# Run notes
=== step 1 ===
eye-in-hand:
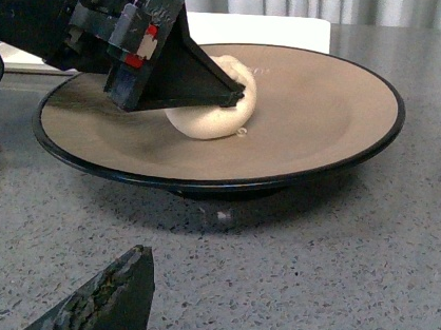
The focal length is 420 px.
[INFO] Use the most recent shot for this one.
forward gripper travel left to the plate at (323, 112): 20.1 centimetres.
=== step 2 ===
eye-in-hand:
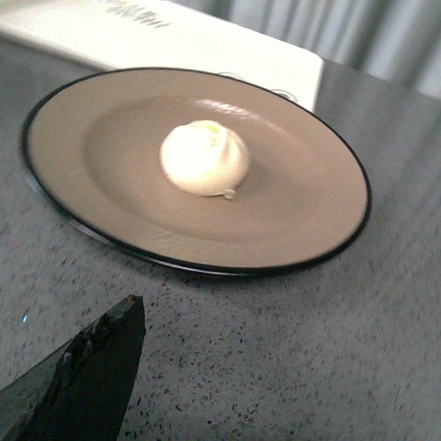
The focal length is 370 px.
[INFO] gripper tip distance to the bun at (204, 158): 14.4 centimetres.
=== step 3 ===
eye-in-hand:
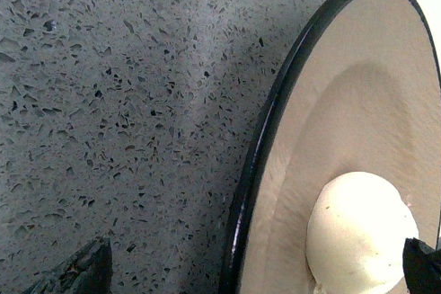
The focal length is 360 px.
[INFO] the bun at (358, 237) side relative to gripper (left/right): Right.
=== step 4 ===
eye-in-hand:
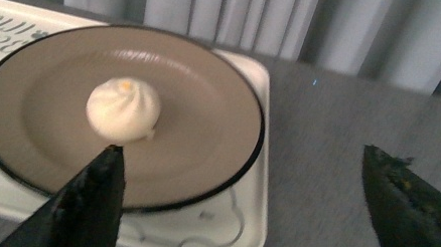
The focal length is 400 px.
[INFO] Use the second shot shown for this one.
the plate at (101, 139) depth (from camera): 24.1 centimetres.
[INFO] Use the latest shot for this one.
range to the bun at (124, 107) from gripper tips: 22.0 centimetres.
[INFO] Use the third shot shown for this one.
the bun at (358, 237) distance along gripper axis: 3.3 centimetres.
